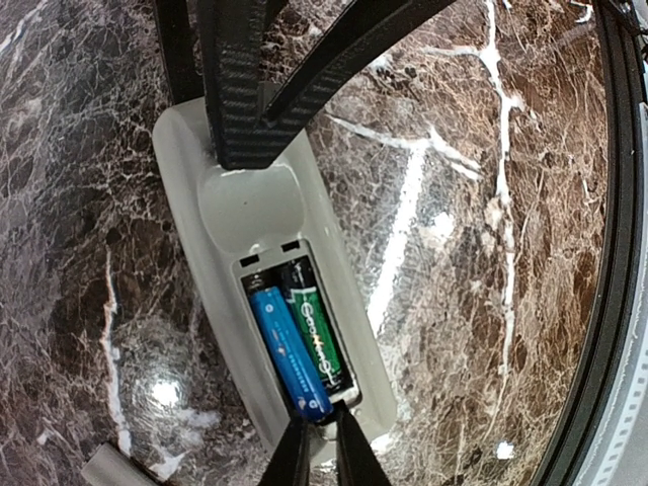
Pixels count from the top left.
### I'd like to know which is nearer the camera: the surface at x=453, y=37 or the green-labelled battery at x=316, y=329.
the green-labelled battery at x=316, y=329

### what is distance of the surface at x=496, y=277 to the camera
I need it in centimeters.
14.2 cm

### Depth of the surface at x=356, y=328 from the viewer, in centimeters?
10.8 cm

### Which of the surface at x=544, y=362 and the surface at x=111, y=76 is the camera farther from?
the surface at x=544, y=362

### How far off is the surface at x=203, y=370 from whoever took this picture, in centimeters?
11.5 cm

### Compute the depth of the surface at x=259, y=370 in camera coordinates. I need it in centimeters.
9.9 cm

